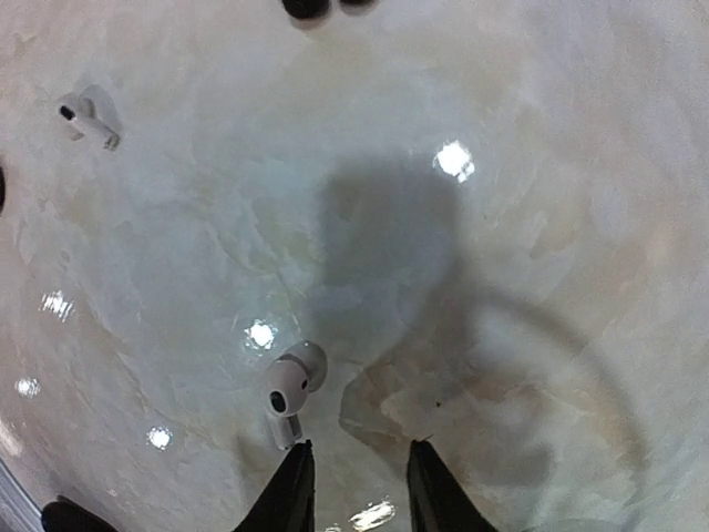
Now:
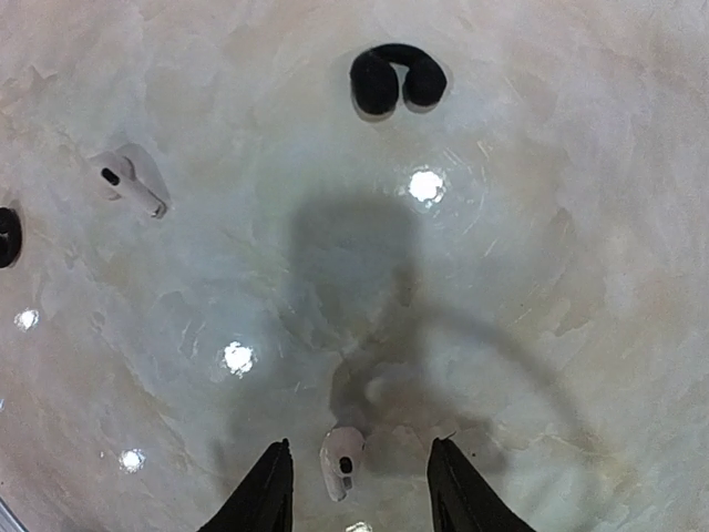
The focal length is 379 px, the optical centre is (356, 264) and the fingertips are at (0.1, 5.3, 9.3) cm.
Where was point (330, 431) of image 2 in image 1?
[271, 364]
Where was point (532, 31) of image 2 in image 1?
out of view
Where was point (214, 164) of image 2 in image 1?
[160, 92]
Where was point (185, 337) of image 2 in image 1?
[135, 267]
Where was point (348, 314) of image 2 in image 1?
[285, 230]
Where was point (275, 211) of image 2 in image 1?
[213, 128]
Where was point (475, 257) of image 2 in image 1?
[424, 160]
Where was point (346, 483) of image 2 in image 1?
[293, 429]
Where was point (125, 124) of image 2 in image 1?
[88, 69]
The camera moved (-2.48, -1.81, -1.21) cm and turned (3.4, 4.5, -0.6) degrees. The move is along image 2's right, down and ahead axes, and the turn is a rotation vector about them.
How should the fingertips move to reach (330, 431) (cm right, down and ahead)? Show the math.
Match in image 1: (271, 364)
Lens distortion: small
Corrected for the turn = (271, 364) rotated by (-3.4, -4.5, 0.6) degrees = (236, 390)
Disparity in x = 236 - 330 = -94 px
Pixels from centre = 236 - 356 = -120 px
Depth = (focal length × move right - pixels from centre × move ahead) / disparity = (379 × (-2.48) - (-120) × (-1.21)) / (-94) = (-939.92 - 145.2) / (-94) = -1085.12 / (-94) = 11.5 cm
Right of the camera ≈ -0.8 cm
Down from the camera ≈ 5.4 cm
From the fingertips = (right, down, depth) - fingertips = (-0.8, 5.4, 11.5) - (0.1, 5.3, 9.3) = (-0.9, 0.1, 2.2) cm
Would the fingertips close on that exact spot? no
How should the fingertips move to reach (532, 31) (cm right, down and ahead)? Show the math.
Match in image 1: out of view, so can't triangulate
Estimated depth ≈ 9.7 cm
Right of the camera ≈ 5.7 cm
Down from the camera ≈ -7.5 cm
From the fingertips = (right, down, depth) - fingertips = (5.7, -7.5, 9.7) - (0.1, 5.3, 9.3) = (5.6, -12.8, 0.4) cm
Would the fingertips close on that exact spot? no
